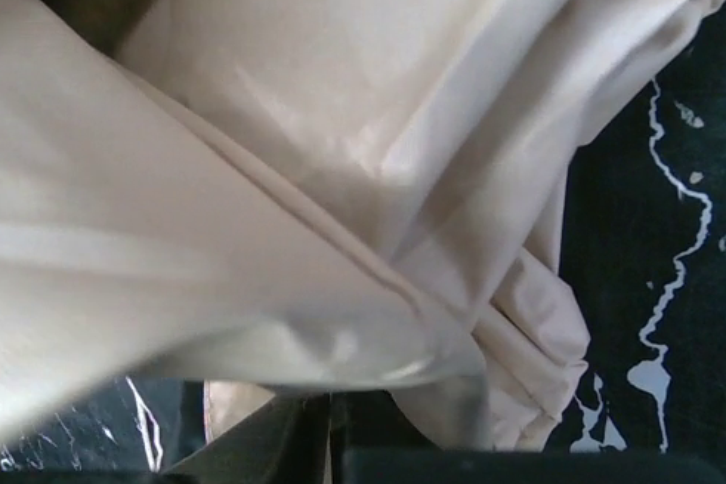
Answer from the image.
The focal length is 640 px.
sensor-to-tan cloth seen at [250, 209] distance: 98 millimetres
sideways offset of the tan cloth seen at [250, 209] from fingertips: 9 millimetres to the left
